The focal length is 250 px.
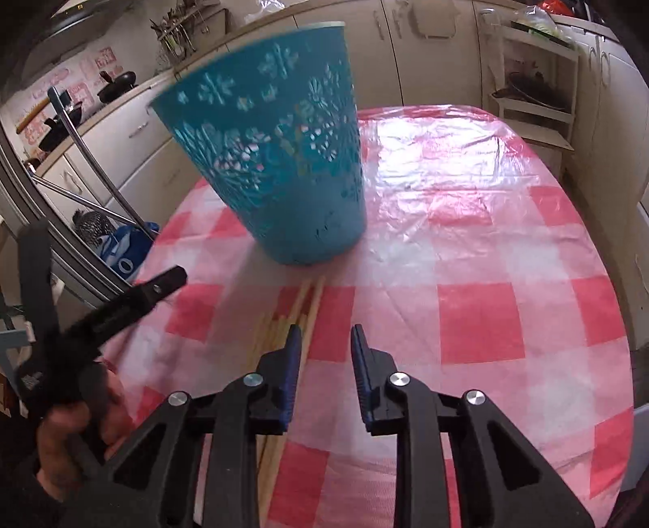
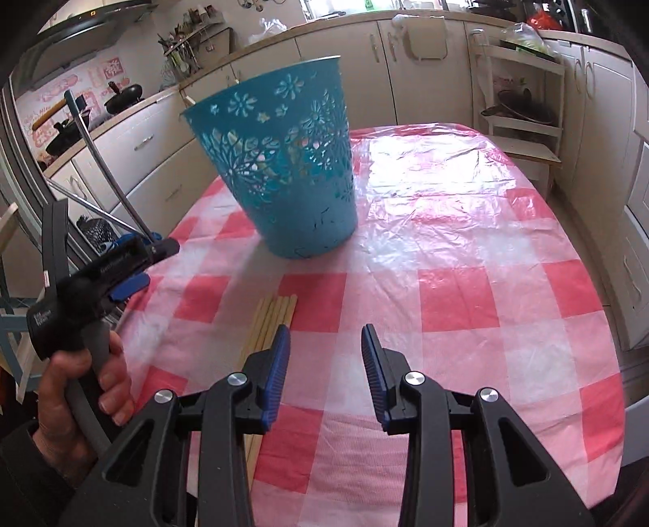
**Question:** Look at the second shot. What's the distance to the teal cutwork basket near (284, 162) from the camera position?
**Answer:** I'd estimate 153 mm.

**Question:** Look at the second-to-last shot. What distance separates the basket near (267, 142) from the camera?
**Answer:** The depth is 108 mm.

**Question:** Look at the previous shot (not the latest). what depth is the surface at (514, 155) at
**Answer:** It's about 208 mm away.

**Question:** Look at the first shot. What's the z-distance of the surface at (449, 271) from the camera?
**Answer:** Looks like 160 mm.

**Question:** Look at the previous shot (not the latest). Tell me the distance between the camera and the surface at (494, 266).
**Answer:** About 150 mm.

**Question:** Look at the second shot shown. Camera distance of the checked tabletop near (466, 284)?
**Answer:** Roughly 165 mm from the viewpoint.

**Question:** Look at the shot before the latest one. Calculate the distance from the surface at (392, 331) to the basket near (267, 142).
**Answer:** Just about 128 mm.

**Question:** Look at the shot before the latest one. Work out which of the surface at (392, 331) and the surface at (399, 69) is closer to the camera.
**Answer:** The surface at (392, 331), it seems.

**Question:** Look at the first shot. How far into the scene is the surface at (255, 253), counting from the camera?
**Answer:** Maybe 221 mm.

